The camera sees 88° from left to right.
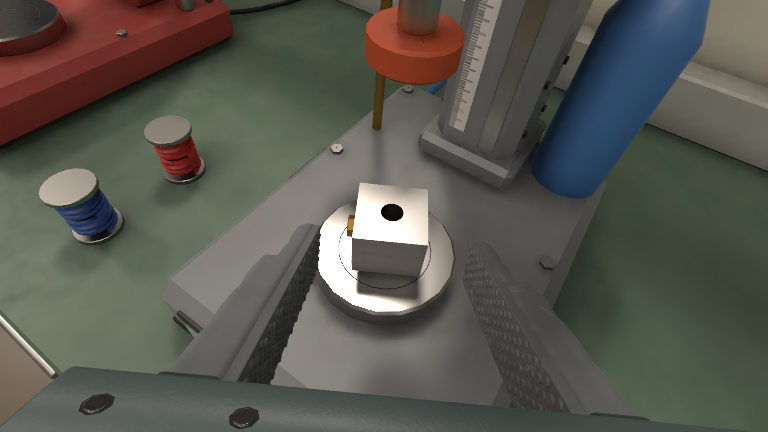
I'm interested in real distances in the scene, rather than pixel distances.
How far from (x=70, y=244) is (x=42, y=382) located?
1033mm

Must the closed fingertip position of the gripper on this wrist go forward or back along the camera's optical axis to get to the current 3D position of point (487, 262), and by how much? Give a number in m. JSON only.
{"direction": "back", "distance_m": 0.030}

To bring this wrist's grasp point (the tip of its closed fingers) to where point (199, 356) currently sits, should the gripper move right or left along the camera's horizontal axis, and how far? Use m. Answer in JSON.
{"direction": "left", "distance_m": 0.049}

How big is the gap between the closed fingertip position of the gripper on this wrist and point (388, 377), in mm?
105

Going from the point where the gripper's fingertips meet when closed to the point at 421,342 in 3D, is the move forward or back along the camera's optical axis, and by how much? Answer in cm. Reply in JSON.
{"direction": "forward", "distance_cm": 7.5}

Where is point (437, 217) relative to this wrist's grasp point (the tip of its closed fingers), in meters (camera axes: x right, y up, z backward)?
(0.043, 0.019, -0.149)

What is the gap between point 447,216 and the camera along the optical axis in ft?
1.173

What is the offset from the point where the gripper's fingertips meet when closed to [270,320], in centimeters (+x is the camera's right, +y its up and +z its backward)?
(-3.7, -1.0, 9.1)

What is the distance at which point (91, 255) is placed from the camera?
0.373 meters

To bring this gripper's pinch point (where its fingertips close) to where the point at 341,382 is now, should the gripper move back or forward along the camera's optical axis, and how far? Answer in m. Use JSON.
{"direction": "forward", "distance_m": 0.054}

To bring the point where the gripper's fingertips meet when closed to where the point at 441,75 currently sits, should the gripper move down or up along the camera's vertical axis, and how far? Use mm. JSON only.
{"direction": "up", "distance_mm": 80}

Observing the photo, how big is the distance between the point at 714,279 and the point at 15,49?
79.8 cm

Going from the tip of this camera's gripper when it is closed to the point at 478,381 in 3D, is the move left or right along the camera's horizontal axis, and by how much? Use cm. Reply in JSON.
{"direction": "right", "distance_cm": 5.9}

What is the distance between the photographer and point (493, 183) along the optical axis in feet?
1.237

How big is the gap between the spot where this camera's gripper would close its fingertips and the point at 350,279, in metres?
0.089

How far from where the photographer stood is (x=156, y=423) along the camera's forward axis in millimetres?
63

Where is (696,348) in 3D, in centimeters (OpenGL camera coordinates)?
(28.2, -11.9, -36.1)

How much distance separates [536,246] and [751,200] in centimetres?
35.3

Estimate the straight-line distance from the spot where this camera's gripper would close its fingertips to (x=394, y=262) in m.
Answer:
0.074

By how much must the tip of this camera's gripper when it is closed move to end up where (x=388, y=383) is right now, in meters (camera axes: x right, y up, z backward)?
(-0.002, -0.090, -0.056)
